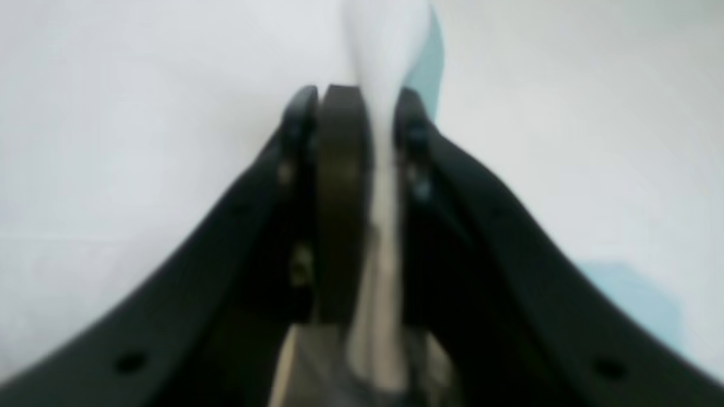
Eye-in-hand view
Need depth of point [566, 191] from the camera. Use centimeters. 11.3 centimeters.
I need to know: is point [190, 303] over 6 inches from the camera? No.
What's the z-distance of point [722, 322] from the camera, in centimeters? 10.6 centimeters.
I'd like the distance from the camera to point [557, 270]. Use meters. 0.071 meters.
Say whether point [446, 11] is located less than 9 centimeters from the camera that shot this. No.
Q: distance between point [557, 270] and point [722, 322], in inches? 2.3 inches.
